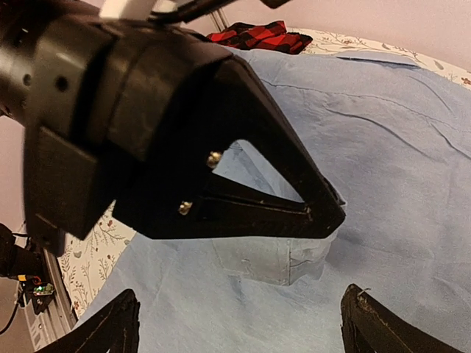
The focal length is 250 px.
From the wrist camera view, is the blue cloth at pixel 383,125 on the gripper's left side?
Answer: no
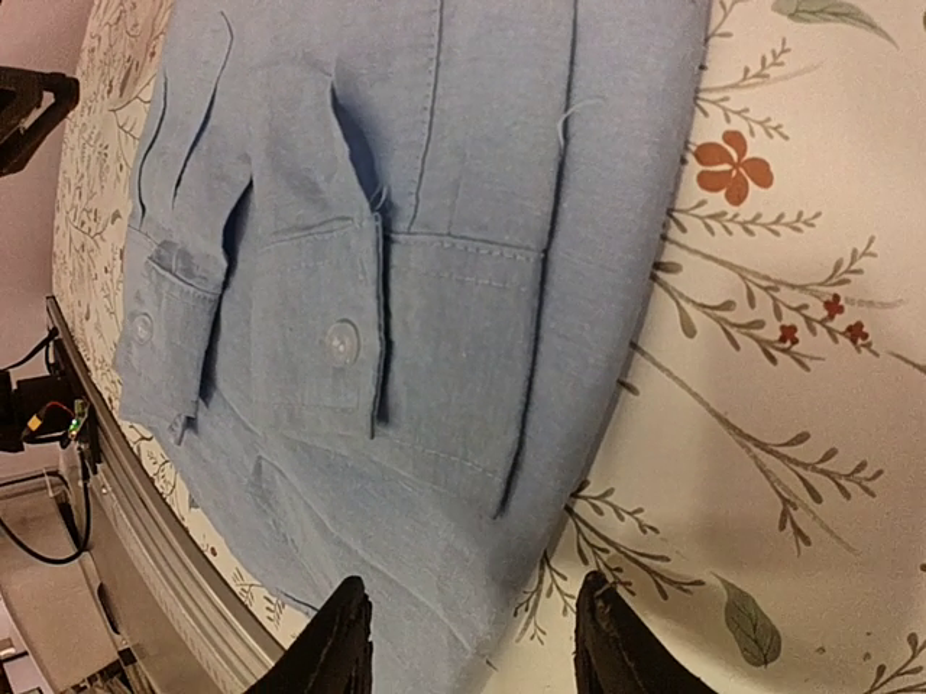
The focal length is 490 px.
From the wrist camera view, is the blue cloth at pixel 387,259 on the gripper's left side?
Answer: yes
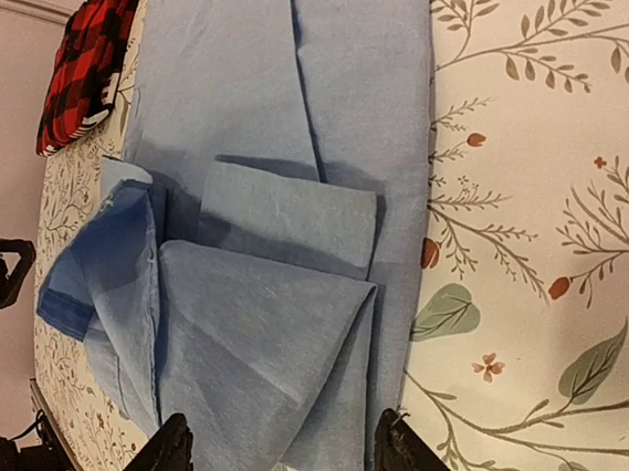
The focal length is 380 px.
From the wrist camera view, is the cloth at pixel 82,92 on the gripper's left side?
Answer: yes
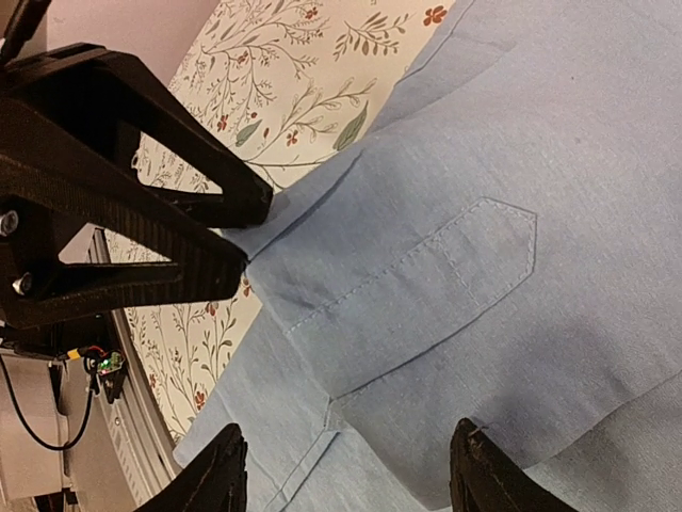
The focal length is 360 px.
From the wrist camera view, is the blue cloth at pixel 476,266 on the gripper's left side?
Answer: no
